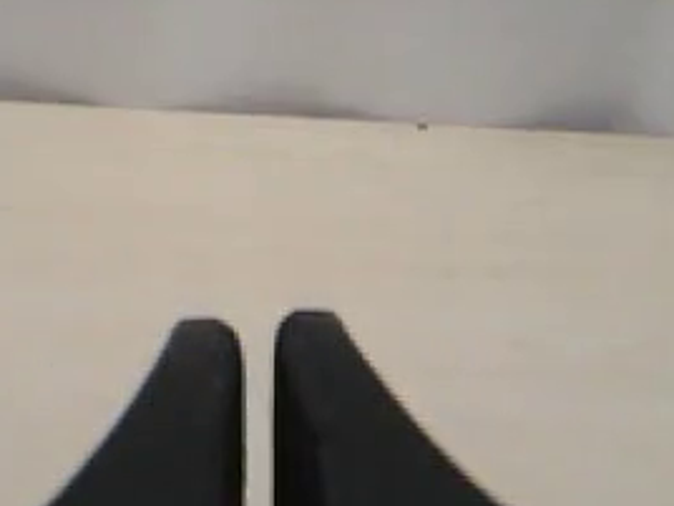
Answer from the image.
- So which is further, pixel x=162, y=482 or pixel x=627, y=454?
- Pixel x=627, y=454 is farther.
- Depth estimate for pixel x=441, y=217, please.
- The camera is 650 mm from pixel x=441, y=217.
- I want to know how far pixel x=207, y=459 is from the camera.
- The camera is 89 mm from pixel x=207, y=459.
